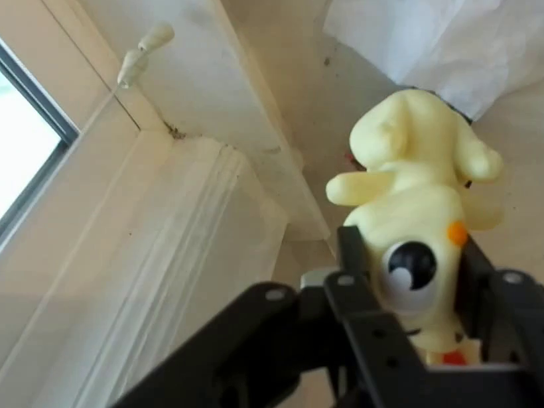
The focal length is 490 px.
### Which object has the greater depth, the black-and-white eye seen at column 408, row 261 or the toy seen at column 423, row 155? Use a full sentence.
Of the black-and-white eye seen at column 408, row 261 and the toy seen at column 423, row 155, the one farther from the camera is the toy.

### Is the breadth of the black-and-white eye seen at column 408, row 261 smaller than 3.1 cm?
Yes

